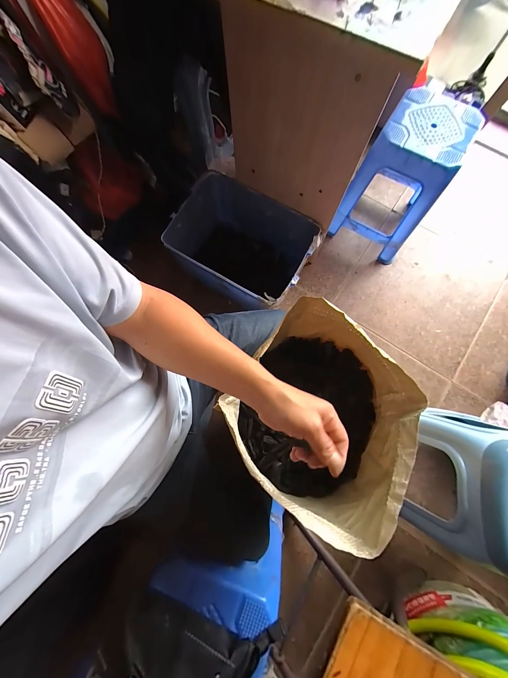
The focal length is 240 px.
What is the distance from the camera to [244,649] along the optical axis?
1.427 feet

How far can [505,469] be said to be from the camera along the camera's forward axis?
540 millimetres

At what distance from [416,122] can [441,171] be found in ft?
0.59

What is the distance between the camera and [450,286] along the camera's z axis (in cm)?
112.2

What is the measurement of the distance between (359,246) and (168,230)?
87.9 cm

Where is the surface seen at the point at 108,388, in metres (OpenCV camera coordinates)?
(-0.158, 0.054, 0.262)

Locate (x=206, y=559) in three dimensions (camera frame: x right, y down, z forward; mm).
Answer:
(-102, 476, 521)

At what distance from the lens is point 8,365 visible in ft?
0.56

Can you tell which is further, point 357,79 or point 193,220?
point 193,220

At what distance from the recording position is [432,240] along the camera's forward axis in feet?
3.84

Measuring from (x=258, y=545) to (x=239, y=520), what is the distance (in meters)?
0.06

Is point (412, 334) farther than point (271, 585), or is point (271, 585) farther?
point (412, 334)

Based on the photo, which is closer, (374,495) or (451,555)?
(374,495)

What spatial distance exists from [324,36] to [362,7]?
69 mm

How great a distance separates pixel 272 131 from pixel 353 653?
126.1cm

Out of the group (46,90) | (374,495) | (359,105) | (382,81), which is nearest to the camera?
(374,495)

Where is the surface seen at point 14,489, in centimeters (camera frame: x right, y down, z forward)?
(-19.0, 11.9, 19.1)

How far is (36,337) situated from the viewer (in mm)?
188

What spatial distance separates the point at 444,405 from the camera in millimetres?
998

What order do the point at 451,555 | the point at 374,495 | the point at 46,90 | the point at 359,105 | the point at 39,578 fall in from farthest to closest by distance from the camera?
the point at 451,555 > the point at 46,90 > the point at 359,105 > the point at 374,495 > the point at 39,578

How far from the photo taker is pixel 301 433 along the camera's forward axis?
28.3 cm

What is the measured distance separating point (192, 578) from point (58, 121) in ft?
4.03

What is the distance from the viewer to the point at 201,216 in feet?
3.50
